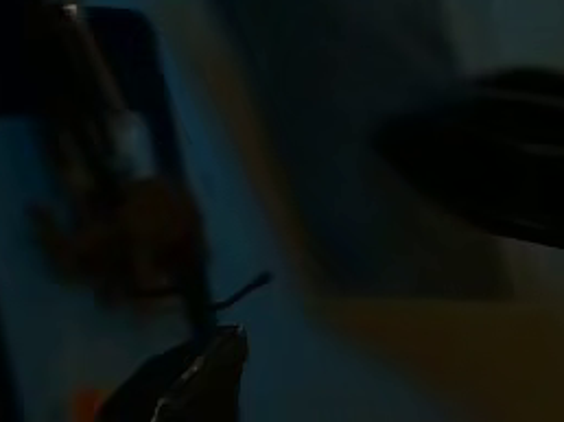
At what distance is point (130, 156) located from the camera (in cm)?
15.3

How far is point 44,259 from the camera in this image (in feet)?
0.513

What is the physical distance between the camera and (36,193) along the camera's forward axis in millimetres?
155

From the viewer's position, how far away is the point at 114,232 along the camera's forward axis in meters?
0.155
